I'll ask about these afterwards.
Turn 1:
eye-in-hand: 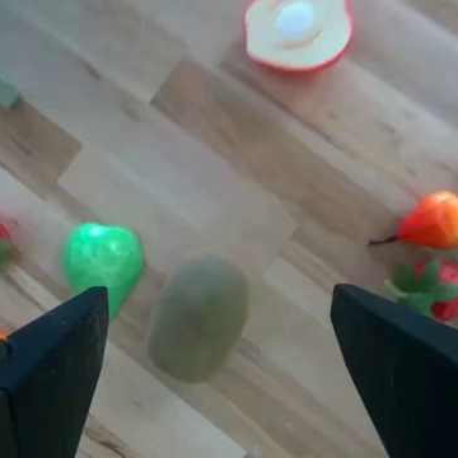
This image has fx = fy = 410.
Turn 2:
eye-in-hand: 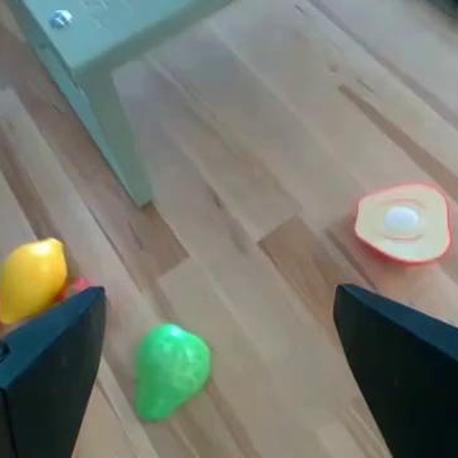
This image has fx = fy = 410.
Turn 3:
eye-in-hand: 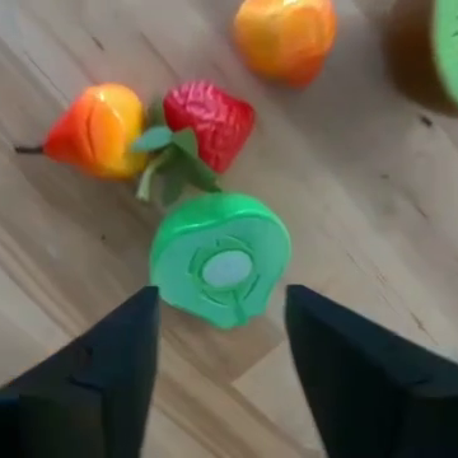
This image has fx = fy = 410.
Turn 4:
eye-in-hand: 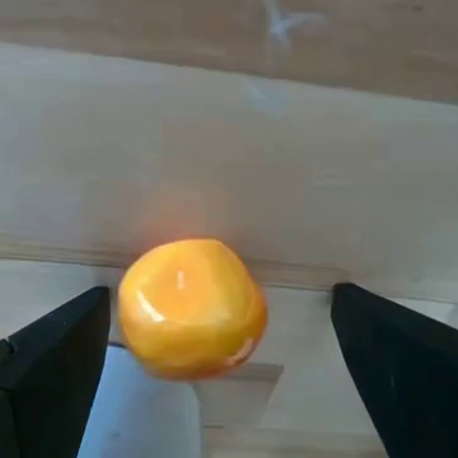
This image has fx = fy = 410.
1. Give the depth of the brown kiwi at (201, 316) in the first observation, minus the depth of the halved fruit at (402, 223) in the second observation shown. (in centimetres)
-5.4 cm
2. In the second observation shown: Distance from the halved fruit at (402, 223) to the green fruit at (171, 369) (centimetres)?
17.3 cm
